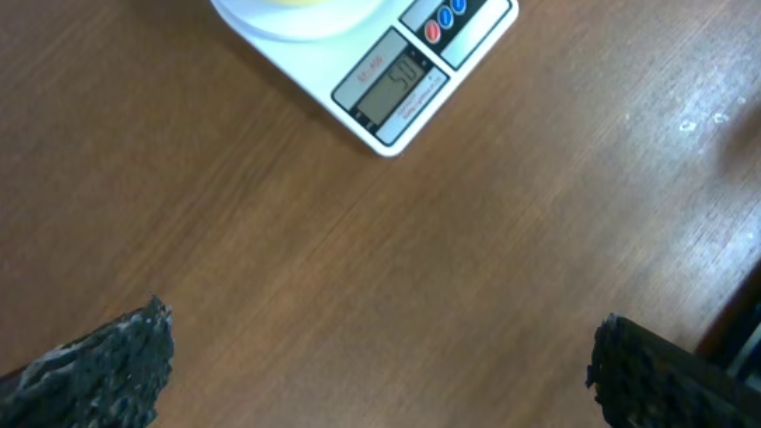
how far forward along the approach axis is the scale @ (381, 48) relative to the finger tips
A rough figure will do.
~25cm.
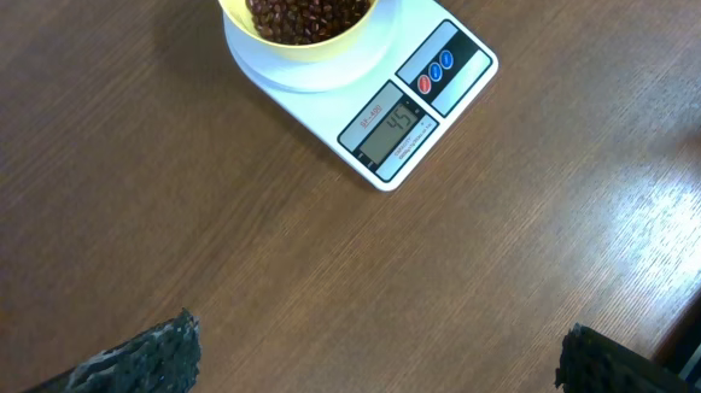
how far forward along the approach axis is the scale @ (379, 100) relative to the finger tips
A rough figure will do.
~25cm.
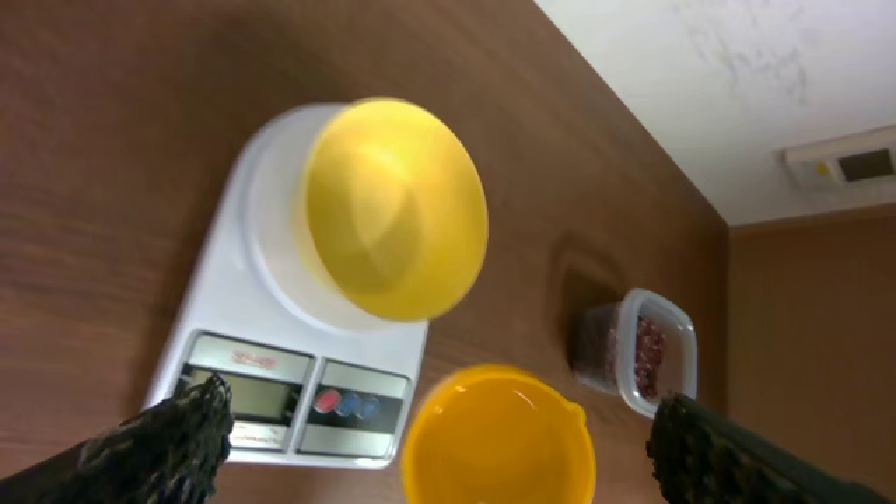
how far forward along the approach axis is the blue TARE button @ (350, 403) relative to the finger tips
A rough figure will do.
~14cm.
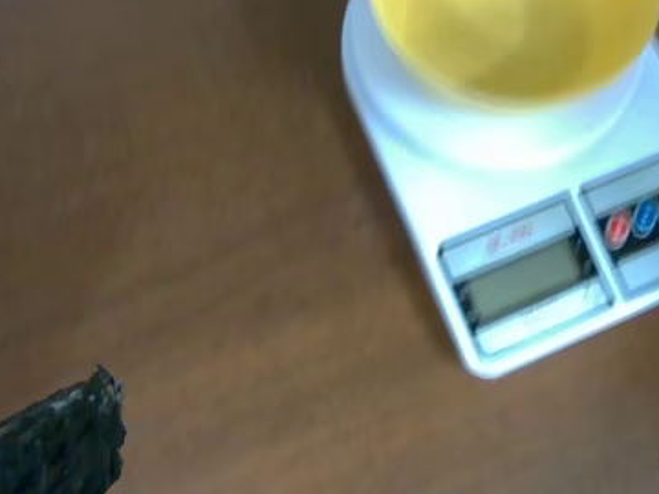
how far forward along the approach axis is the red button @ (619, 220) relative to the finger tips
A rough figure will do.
~18cm.
